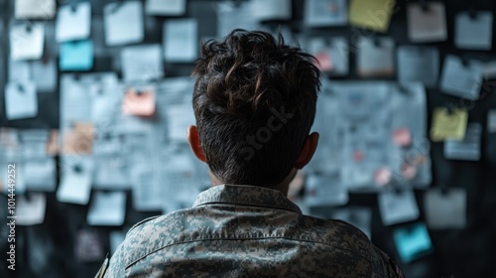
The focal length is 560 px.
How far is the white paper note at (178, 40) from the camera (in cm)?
186.3
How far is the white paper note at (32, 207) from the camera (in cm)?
189.4
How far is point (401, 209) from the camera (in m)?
1.861
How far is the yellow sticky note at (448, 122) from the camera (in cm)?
185.2
